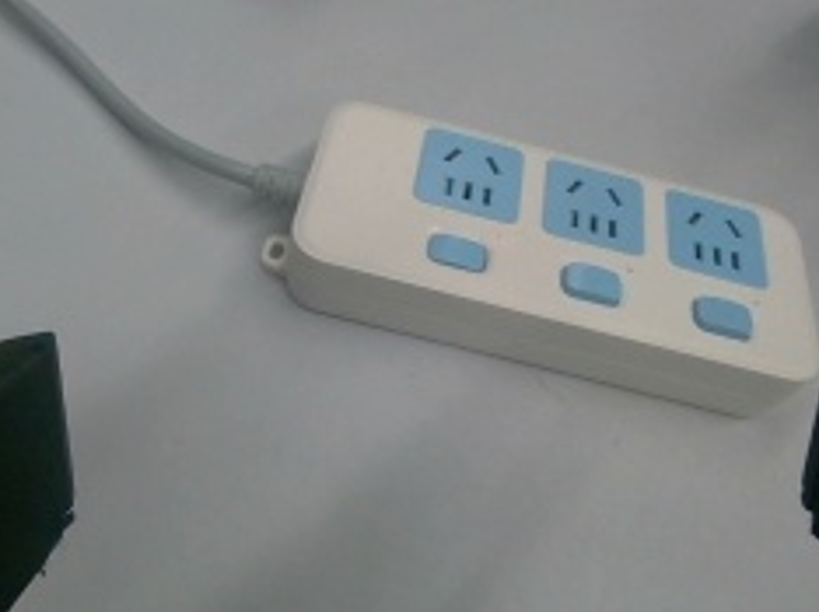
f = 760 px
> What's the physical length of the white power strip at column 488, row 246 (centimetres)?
It measures roughly 16.5 cm.
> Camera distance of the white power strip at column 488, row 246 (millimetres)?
Maybe 234 mm.
